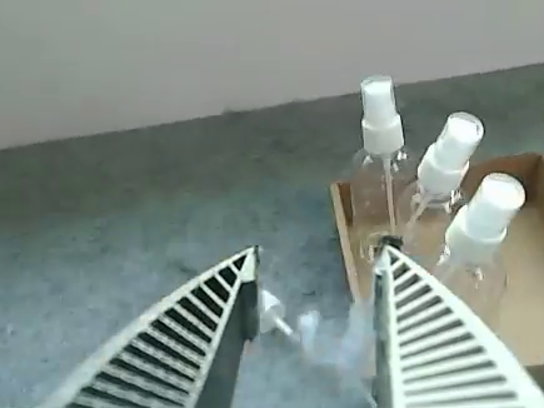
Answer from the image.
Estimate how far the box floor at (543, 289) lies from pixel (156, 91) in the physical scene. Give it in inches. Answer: about 14.1 in
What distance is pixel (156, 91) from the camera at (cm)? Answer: about 52.2 cm
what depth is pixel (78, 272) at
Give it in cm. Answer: about 42.2 cm
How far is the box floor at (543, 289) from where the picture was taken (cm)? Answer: about 34.9 cm
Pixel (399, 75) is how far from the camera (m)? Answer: about 0.540 m
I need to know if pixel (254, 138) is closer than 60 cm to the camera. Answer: yes
